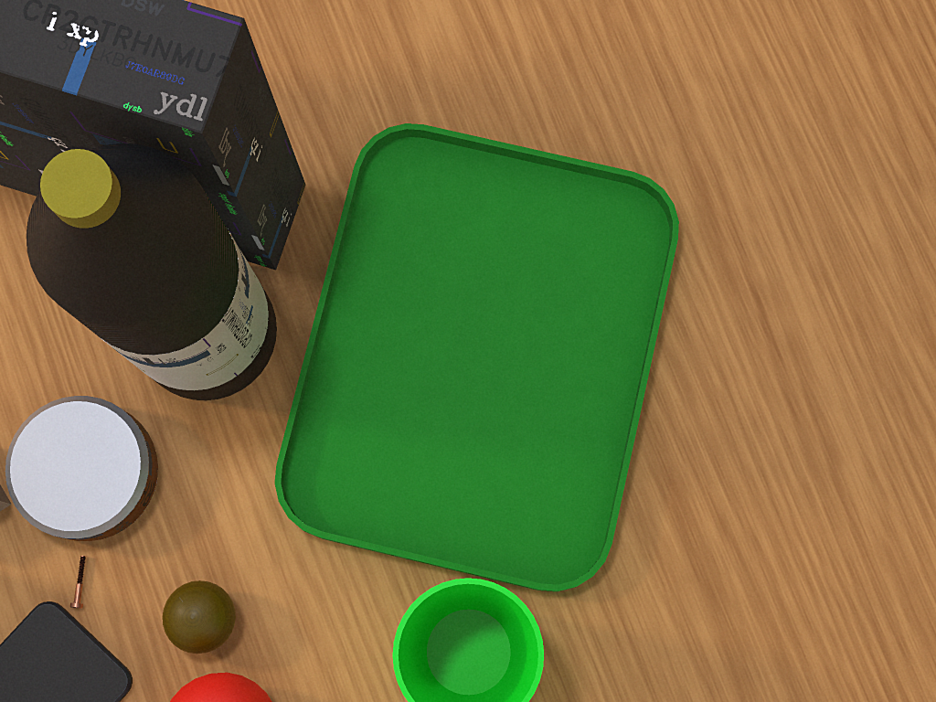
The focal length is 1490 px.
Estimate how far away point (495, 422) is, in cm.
91.3
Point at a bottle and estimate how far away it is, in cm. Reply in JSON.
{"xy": [151, 269], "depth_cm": 67.1}
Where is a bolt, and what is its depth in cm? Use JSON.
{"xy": [79, 585], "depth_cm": 89.2}
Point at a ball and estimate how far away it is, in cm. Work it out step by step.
Position in the image: (198, 617)
Opposite edges: (199, 580), (199, 653)
Size in pixels = 653 - 580 = 73 px
Physical size ~ 4.1 cm
Distance = focal length * physical size / size in pixels = 1490 * 4.1 / 73 = 83.7 cm
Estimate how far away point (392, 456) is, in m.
0.909
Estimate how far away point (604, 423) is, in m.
0.913
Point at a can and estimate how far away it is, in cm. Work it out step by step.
Position in the image: (81, 469)
Opposite edges: (19, 428), (143, 511)
Size in pixels = sqrt((143 - 19)**2 + (511 - 428)**2) = 149 px
Physical size ~ 8.8 cm
Distance = focal length * physical size / size in pixels = 1490 * 8.8 / 149 = 88.0 cm
